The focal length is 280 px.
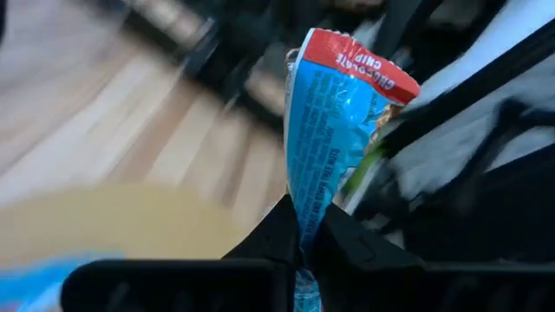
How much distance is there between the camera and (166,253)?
1.076ft

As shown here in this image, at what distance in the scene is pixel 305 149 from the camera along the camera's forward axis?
0.265 ft

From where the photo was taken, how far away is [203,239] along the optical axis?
366 mm

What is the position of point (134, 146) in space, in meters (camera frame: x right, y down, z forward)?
(-0.196, -0.016, 0.379)

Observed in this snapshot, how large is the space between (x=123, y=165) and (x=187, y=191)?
3.43 inches

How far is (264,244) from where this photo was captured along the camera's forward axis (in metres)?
0.066

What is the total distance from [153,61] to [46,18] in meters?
0.148

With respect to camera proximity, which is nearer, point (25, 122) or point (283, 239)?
point (283, 239)

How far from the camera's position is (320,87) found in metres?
0.077

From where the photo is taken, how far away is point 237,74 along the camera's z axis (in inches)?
21.08

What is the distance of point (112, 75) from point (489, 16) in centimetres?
45.8

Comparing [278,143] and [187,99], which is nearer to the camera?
[187,99]

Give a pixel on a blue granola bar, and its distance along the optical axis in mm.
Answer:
[326,130], 78 mm

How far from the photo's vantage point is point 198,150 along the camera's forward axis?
0.444m

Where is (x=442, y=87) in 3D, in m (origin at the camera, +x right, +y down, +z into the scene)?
(0.292, -0.129, 0.498)

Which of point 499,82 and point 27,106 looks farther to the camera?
point 499,82

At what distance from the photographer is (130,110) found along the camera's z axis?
406mm

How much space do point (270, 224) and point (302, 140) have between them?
0.082 feet
